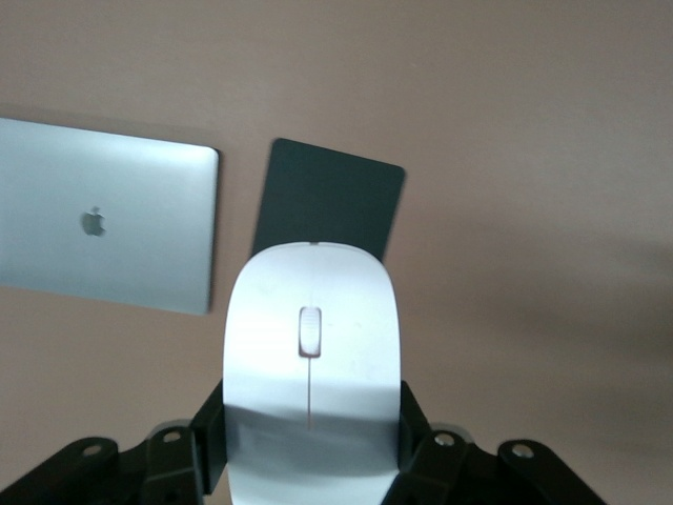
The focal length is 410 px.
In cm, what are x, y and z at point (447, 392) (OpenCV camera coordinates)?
(14.4, 18.2, 54.5)

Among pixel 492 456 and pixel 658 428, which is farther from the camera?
pixel 658 428

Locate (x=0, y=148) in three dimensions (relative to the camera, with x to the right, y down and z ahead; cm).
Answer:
(-41.1, -13.1, 49.0)

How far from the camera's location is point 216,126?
0.480 meters

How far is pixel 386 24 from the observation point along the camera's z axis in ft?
1.470

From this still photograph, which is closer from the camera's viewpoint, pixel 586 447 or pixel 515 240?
pixel 515 240

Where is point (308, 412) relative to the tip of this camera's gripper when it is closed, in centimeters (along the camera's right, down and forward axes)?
(0.0, -1.1, -3.0)

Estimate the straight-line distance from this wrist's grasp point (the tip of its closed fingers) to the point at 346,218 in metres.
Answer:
0.349

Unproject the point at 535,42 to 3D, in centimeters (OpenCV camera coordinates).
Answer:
(21.6, -23.7, 44.6)

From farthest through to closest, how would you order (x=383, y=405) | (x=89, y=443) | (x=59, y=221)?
(x=59, y=221) > (x=383, y=405) > (x=89, y=443)

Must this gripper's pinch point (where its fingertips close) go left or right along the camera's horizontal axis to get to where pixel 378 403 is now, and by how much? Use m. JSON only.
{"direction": "right", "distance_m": 0.023}

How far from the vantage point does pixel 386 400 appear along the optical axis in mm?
135

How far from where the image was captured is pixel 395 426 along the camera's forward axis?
0.136m

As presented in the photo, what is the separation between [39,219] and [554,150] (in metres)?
0.633

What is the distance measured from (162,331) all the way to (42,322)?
0.544ft

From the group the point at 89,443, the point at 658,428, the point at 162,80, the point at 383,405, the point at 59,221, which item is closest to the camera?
the point at 89,443

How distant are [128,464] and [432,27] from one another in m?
0.485

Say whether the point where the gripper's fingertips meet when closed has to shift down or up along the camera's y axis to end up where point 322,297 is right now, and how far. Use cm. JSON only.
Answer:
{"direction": "up", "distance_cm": 4.9}

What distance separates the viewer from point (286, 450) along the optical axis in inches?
5.31

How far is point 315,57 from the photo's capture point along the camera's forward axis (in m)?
0.458

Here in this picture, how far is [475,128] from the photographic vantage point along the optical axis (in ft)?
1.538

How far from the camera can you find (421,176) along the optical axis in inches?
19.02

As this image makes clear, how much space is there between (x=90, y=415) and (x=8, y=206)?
0.302m

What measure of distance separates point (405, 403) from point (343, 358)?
0.029 meters

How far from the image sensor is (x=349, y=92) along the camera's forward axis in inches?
18.31

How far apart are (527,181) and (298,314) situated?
431 millimetres

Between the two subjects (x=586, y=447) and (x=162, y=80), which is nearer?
(x=162, y=80)
